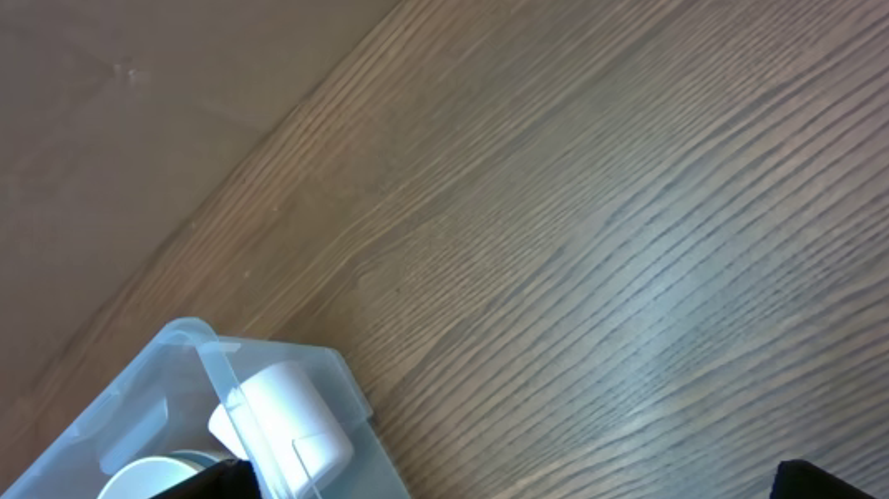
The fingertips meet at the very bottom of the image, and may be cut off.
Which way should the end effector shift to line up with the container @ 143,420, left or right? The answer is left.
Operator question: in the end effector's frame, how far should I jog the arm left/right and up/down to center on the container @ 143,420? Shift 10.4 inches left and 6.8 inches down.
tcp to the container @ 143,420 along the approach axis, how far About 9.5 inches, forward only.
